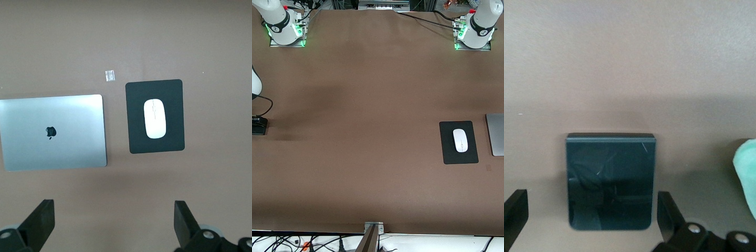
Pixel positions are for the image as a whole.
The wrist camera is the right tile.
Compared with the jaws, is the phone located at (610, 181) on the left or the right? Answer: right
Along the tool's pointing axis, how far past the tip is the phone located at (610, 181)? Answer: approximately 0.014 m
